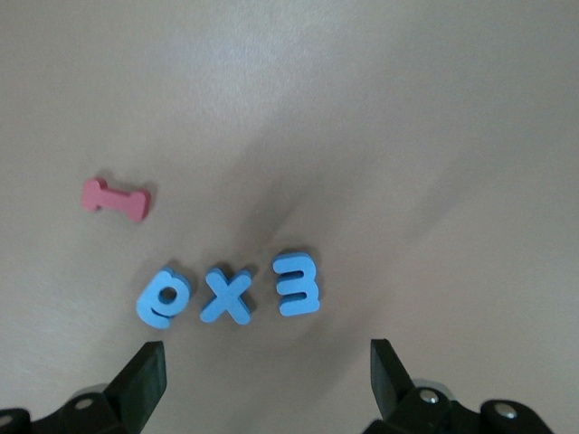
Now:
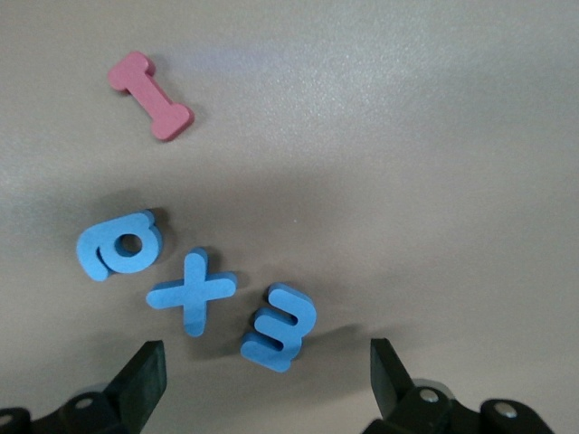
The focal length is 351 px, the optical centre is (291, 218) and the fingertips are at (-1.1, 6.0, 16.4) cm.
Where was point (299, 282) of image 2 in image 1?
[288, 247]
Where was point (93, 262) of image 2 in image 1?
[155, 318]
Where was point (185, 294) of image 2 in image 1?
[222, 301]
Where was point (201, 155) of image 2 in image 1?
[170, 211]
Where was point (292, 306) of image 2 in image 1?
[293, 265]
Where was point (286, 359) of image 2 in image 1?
[314, 300]
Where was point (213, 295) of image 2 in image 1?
[239, 290]
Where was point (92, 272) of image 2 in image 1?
[159, 325]
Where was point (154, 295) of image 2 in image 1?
[204, 314]
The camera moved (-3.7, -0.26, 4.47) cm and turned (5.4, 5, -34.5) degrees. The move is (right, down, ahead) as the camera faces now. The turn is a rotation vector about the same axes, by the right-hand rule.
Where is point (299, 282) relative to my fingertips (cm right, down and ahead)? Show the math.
Match in image 1: (288, 247)
Lens distortion: small
Corrected for the turn = (288, 247) rotated by (-5.4, -5, 34.5) degrees = (233, 263)
Shift in x = 233 − 299 = -66 px
Pixels from centre = 233 − 291 = -58 px
Depth = (focal length × move right − pixels from centre × move ahead) / shift = (351 × (-3.7) − (-58) × 4.47) / (-66) = (-1298.7 − (-259.26)) / (-66) = -1039.44 / (-66) = 15.7 cm
Right of the camera = (x − centre x) × depth / focal length = (299 − 291) × 15.7 / 351 = 0.4 cm
Down from the camera = (y − centre y) × depth / focal length = (282 − 218) × 15.7 / 351 = 2.9 cm
Offset = (right, down, depth) − fingertips = (0.4, 2.9, 15.7) − (-1.1, 6.0, 16.4) = (1.5, -3.1, -0.7) cm
Would closing now pinch that exact spot? no
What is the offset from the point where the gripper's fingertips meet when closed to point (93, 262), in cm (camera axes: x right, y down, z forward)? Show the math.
Match in image 1: (155, 318)
Lens distortion: small
Corrected for the turn = (155, 318) rotated by (-5.4, -5, 34.5) degrees = (71, 246)
Shift in x = 71 − 93 = -22 px
Pixels from centre = 71 − 291 = -220 px
Depth = (focal length × move right − pixels from centre × move ahead) / shift = (351 × (-3.7) − (-220) × 4.47) / (-22) = (-1298.7 − (-983.4)) / (-22) = -315.3 / (-22) = 14.3 cm
Right of the camera = (x − centre x) × depth / focal length = (93 − 291) × 14.3 / 351 = -8.1 cm
Down from the camera = (y − centre y) × depth / focal length = (262 − 218) × 14.3 / 351 = 1.8 cm
Offset = (right, down, depth) − fingertips = (-8.1, 1.8, 14.3) − (-1.1, 6.0, 16.4) = (-7.0, -4.2, -2.1) cm
Would closing now pinch that exact spot? no
